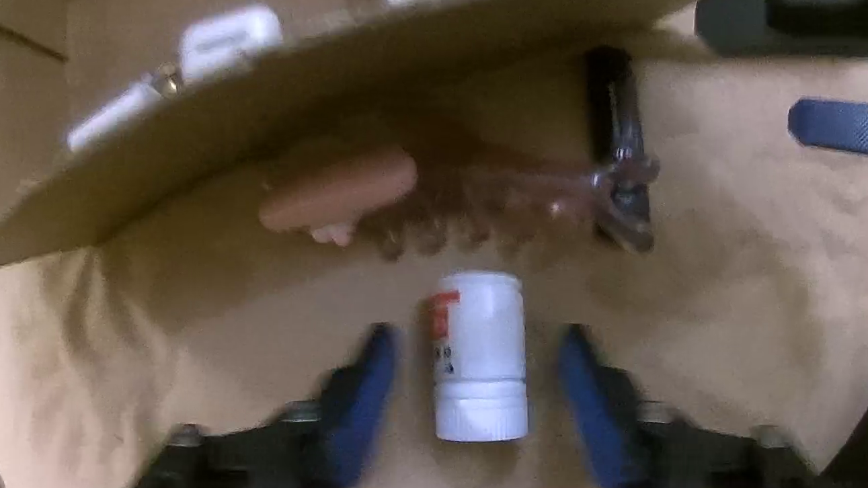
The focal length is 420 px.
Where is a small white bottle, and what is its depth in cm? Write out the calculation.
Position in the image: (479, 355)
Endpoints: (434, 359), (525, 354)
Size in the image = √((525 − 434)² + (359 − 354)²) = 91 px
Real size ≈ 2.4 cm
Depth = focal length × real size ÷ size in the image = 420 × 2.4 ÷ 91 = 11.1 cm
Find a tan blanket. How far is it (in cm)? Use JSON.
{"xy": [752, 236], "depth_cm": 14.4}
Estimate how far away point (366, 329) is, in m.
0.122
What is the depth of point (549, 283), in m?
0.132
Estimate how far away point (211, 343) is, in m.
0.114
